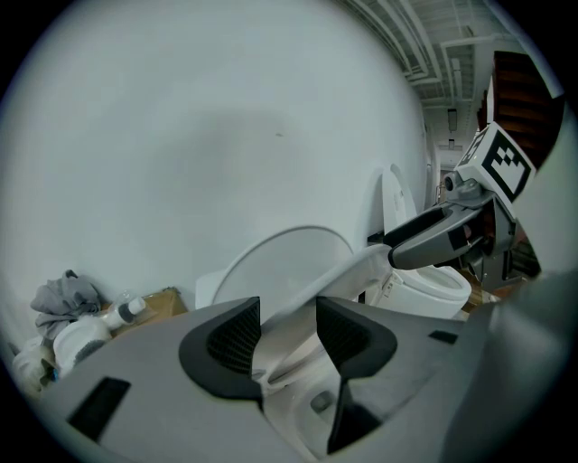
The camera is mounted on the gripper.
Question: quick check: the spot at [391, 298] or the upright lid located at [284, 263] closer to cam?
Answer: the upright lid located at [284, 263]

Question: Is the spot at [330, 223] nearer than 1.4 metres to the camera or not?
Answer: yes

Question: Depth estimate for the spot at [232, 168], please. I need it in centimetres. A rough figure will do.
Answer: 33 centimetres

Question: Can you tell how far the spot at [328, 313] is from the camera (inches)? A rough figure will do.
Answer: 3 inches

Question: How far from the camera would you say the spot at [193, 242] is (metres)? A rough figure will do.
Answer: 0.32 metres

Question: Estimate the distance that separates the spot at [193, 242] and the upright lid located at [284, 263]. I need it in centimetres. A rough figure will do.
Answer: 27 centimetres

